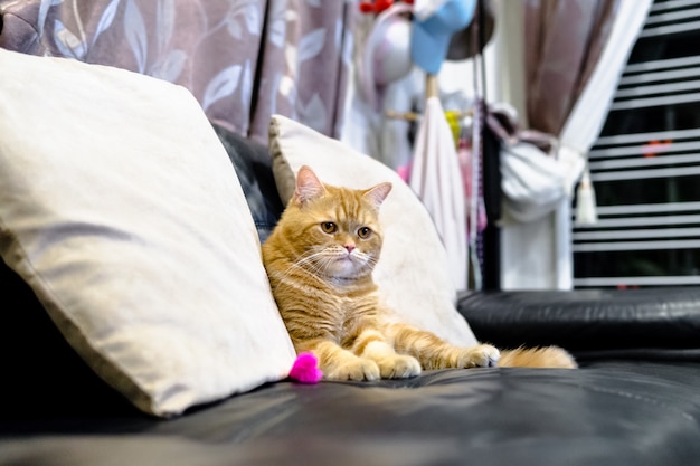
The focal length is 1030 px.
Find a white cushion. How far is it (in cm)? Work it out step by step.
Location: (399, 220)
Endpoints: (278, 115), (475, 341)
Apparent size = √((475 − 278)² + (341 − 115)²) = 300 px
Actual size ≈ 46.0 cm
Depth = focal length × actual size / apparent size = 1030 × 46.0 / 300 = 157.9 cm
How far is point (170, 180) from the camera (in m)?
1.09
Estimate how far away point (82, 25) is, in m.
1.44
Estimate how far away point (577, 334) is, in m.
1.61
